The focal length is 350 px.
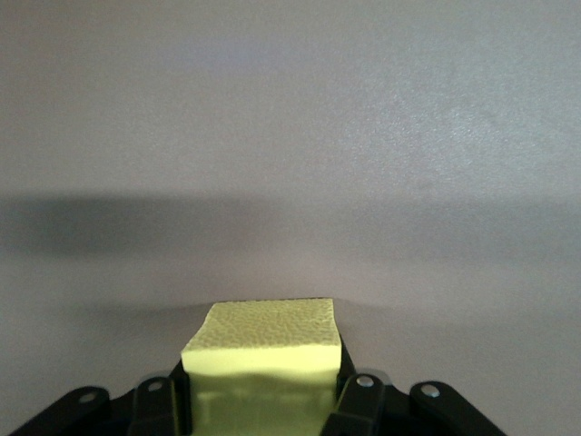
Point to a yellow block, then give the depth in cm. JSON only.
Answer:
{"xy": [262, 350], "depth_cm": 12.5}

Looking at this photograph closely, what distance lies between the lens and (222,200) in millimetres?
172

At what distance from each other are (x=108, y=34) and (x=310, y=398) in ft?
0.592

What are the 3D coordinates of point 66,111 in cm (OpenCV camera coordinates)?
(-10.8, -5.2, 16.7)

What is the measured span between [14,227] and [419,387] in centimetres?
19.6

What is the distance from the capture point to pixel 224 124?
6.59 inches

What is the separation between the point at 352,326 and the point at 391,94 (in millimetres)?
116

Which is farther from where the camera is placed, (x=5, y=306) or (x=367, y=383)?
(x=5, y=306)

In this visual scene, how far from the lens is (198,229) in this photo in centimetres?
17.4

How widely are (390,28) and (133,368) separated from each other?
211 millimetres

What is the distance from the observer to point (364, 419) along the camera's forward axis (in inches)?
3.50

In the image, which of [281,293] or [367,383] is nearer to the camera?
[367,383]

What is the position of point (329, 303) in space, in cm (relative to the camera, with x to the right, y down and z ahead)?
(1.8, 4.1, 17.1)

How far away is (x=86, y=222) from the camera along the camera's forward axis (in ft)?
0.569

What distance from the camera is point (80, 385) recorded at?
18.3 cm

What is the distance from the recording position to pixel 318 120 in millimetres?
167

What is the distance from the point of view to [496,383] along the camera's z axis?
18.3 centimetres

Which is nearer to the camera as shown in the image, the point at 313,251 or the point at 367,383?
the point at 367,383
